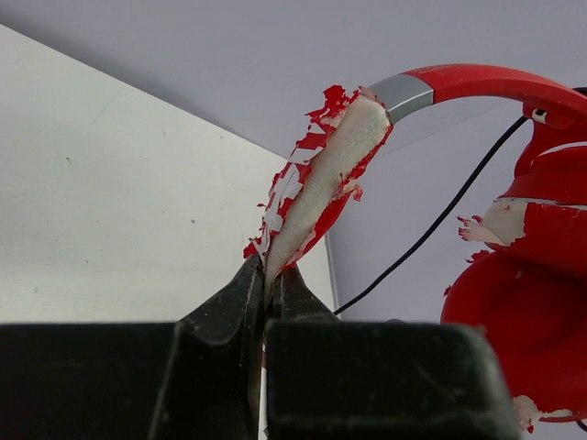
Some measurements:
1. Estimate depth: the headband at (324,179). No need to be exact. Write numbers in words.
Four inches.
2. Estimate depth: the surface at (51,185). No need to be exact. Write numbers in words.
Eighteen inches.
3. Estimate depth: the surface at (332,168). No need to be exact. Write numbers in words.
Four inches.
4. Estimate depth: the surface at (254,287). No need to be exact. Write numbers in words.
Four inches.
